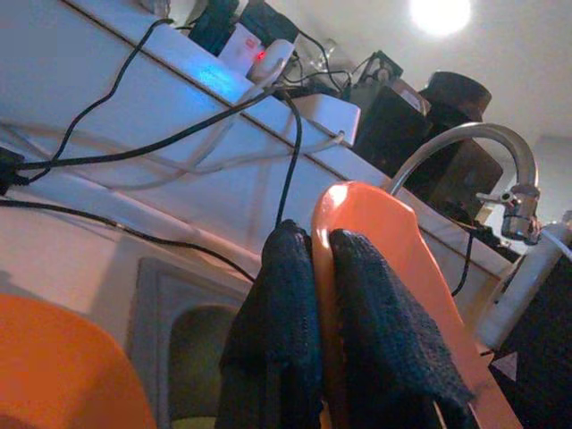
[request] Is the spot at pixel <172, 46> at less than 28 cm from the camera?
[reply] No.
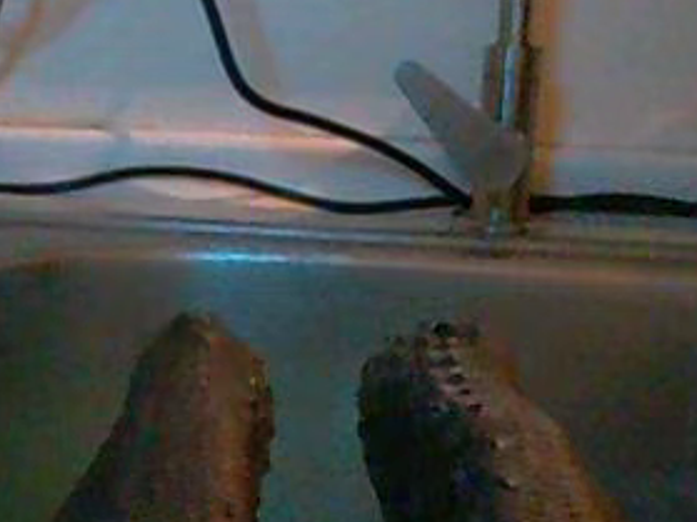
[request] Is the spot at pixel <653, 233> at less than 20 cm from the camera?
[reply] No.
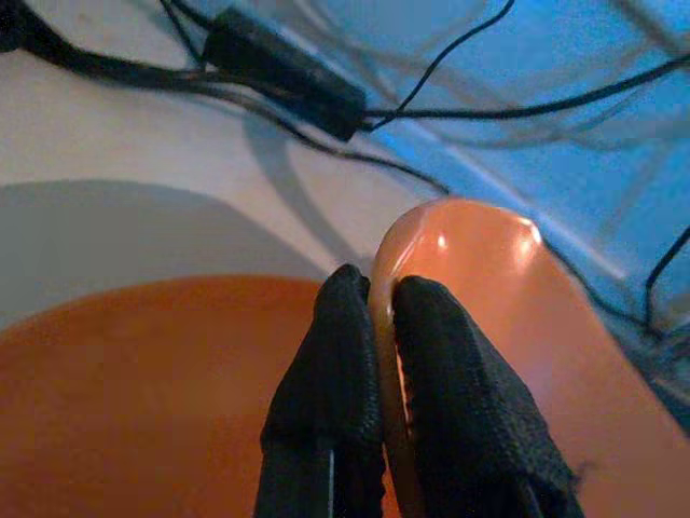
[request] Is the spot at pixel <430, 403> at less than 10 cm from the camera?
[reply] Yes.
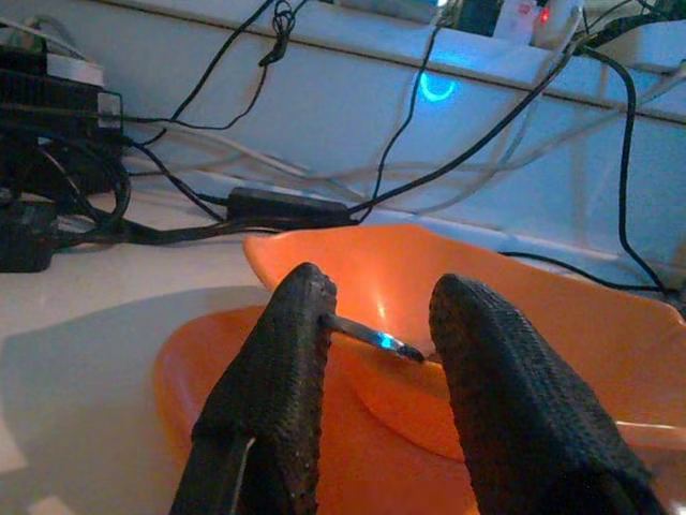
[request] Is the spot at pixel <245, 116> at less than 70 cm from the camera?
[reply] Yes.
